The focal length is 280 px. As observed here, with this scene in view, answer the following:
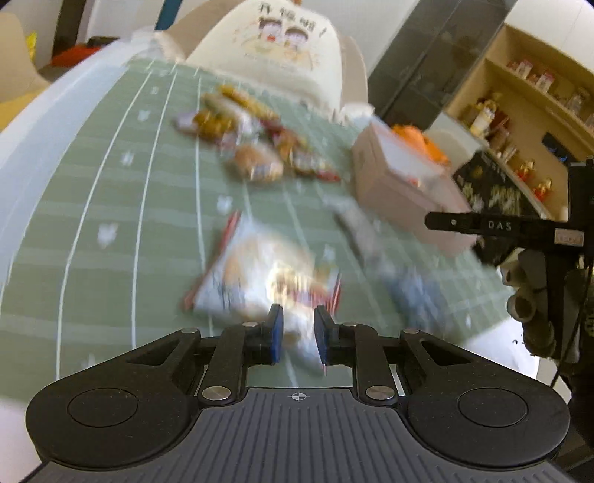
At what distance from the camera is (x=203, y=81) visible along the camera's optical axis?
1.332ft

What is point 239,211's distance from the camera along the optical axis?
0.799ft

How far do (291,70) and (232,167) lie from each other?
0.36m

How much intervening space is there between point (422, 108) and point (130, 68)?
60.22 inches

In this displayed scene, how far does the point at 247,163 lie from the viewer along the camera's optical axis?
0.27 m

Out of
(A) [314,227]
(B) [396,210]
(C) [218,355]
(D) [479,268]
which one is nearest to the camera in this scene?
(C) [218,355]

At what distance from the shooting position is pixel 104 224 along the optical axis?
0.17 meters

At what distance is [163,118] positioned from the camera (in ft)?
0.93

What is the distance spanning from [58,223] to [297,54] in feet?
1.79

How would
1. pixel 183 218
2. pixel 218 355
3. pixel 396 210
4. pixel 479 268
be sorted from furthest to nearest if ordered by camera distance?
pixel 479 268
pixel 396 210
pixel 183 218
pixel 218 355

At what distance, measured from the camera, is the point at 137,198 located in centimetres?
19.8

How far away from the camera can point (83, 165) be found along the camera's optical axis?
0.19m

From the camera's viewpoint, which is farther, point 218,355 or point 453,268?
point 453,268

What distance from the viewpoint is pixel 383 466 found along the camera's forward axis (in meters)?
0.04

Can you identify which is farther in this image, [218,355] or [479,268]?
[479,268]

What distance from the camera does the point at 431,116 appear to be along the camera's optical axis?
1.31 metres

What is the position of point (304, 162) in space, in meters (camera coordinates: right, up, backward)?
(0.009, 0.105, -0.329)

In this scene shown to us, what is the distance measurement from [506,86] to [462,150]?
59.6 centimetres

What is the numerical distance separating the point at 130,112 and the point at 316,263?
0.929 ft

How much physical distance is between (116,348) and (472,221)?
0.28m

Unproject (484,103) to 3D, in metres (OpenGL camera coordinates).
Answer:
(1.045, 0.809, -1.134)

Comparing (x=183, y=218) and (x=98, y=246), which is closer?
(x=98, y=246)

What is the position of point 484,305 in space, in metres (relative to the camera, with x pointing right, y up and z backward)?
(0.291, -0.089, -0.355)
